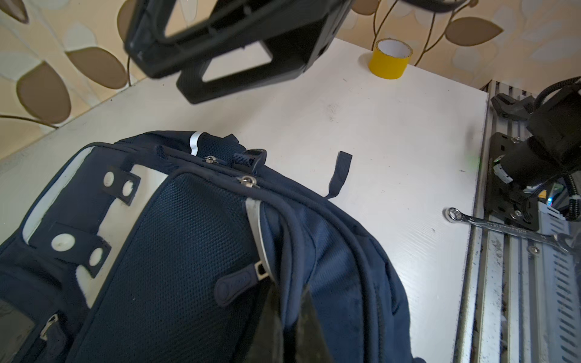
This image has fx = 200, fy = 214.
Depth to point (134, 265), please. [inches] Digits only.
5.8

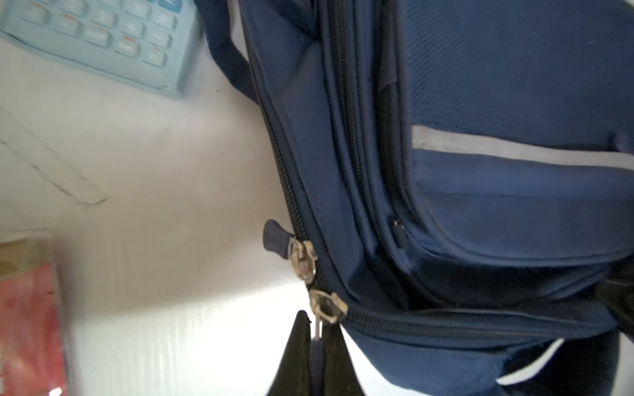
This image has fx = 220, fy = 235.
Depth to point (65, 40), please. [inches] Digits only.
4.8

